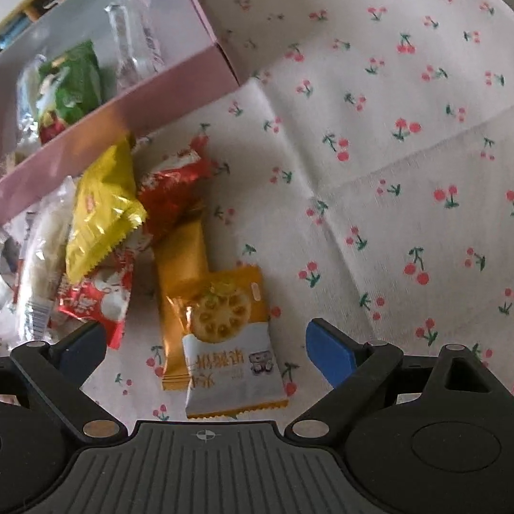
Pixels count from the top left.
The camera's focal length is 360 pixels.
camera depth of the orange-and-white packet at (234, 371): 15.5 centimeters.
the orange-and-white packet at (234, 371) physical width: 4.1 centimeters.
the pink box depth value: 19.8 centimeters.
